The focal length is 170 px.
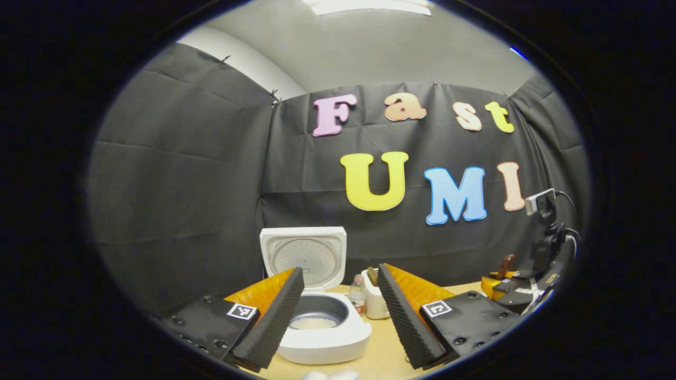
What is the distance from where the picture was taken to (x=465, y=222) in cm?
67.1

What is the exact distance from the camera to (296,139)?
3.300 ft

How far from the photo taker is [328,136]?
95.5cm

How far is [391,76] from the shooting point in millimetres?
1791

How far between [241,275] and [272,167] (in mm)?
776

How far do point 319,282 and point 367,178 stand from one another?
59.9 cm

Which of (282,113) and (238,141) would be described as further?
(282,113)

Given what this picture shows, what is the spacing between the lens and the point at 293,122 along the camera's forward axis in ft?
3.401

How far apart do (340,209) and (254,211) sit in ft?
1.696

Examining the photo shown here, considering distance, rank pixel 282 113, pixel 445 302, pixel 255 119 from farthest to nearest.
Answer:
pixel 282 113 → pixel 255 119 → pixel 445 302

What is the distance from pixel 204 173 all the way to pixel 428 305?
35.48 inches

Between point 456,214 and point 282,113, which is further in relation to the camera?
point 282,113

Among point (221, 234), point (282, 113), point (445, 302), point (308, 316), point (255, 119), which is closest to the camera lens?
point (445, 302)

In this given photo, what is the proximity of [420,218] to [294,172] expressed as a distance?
0.753 metres

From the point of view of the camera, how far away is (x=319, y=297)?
1.510ft

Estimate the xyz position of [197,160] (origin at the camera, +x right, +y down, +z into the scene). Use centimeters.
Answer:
(-65.9, -16.7, 57.4)

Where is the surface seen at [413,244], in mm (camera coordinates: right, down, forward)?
(381, 300, 757)

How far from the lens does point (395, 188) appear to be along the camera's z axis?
0.803m

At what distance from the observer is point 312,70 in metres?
1.845

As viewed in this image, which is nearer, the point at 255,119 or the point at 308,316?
the point at 308,316

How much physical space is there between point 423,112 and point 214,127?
3.841ft

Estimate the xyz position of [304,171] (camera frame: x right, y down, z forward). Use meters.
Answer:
(-0.197, -0.137, 0.958)

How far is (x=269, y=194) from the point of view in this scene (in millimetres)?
978
